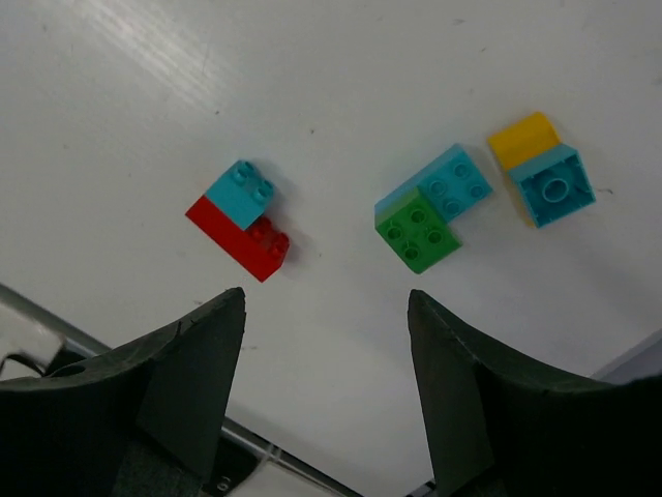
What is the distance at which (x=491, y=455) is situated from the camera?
6.5 centimetres

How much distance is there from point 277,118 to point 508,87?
0.13m

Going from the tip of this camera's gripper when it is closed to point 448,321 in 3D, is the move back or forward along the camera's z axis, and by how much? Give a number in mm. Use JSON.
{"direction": "back", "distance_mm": 41}

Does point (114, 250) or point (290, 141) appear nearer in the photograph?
point (290, 141)

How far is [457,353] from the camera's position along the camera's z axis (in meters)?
0.09

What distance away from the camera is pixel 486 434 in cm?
6.8

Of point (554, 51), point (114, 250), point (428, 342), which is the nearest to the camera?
point (428, 342)

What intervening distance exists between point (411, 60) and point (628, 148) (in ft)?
0.46

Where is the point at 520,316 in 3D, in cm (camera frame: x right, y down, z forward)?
(13.2, 5.1, 29.4)

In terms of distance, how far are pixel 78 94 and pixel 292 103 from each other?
132mm

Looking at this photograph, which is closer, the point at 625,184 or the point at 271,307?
the point at 625,184

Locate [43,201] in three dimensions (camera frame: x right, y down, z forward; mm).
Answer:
(-205, -31, 280)

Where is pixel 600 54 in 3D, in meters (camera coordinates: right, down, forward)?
(0.141, -0.103, 0.217)

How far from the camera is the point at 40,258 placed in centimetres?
30.1

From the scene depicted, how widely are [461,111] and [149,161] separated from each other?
0.646 feet

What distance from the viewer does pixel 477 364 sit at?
79mm

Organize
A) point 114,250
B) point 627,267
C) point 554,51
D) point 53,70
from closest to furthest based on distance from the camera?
1. point 554,51
2. point 53,70
3. point 627,267
4. point 114,250

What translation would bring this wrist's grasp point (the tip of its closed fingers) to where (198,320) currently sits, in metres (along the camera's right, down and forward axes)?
(-0.032, 0.001, -0.042)

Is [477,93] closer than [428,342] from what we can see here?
No

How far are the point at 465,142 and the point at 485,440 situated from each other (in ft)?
0.67

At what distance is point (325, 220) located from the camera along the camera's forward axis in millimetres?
271

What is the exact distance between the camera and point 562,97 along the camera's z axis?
0.23 meters

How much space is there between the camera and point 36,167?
10.58 inches

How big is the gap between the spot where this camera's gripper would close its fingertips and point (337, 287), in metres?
0.14

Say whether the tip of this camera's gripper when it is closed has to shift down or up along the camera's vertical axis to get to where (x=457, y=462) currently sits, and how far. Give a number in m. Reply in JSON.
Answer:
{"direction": "down", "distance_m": 0.027}

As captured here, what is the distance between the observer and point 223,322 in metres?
0.12

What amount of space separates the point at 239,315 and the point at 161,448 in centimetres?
6.1
